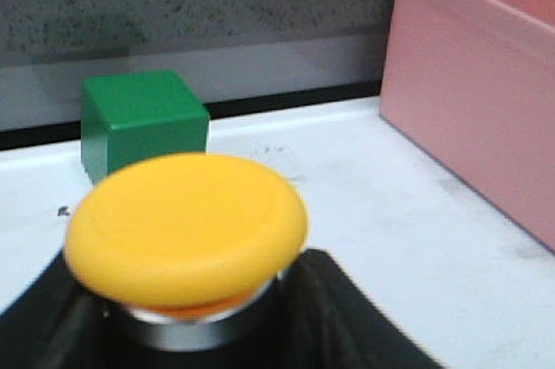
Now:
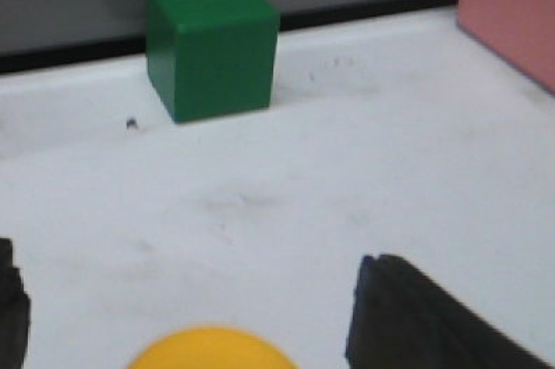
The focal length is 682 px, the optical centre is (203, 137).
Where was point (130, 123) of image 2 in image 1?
[61, 211]
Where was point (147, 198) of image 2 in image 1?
hidden
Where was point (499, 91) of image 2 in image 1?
[416, 185]
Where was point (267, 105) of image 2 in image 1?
hidden
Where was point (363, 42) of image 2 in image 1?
[292, 133]
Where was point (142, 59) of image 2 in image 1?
[78, 145]
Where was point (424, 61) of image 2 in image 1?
[348, 154]
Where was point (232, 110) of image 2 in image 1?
hidden
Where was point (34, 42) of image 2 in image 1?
out of view
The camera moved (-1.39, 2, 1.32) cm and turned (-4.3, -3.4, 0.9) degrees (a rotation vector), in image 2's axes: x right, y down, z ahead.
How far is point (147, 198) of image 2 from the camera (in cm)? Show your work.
Match in image 1: hidden, so can't triangulate
Depth by eye ~ 27.5 cm
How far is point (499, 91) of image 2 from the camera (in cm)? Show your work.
Match in image 1: (416, 185)
Lens distortion: small
With the camera's turn undone = (416, 185) rotated by (4.3, 3.4, -0.9) degrees = (461, 130)
Disparity in y = 130 - 91 = 39 px
Pixels from centre = 130 - 137 = -7 px
Depth = (focal length * move down - pixels from centre * move ahead) / disparity = (682 * 2 - (-7) * 1.32) / 39 = (1364 - (-9.24)) / 39 = 1373.24 / 39 = 35.2 cm
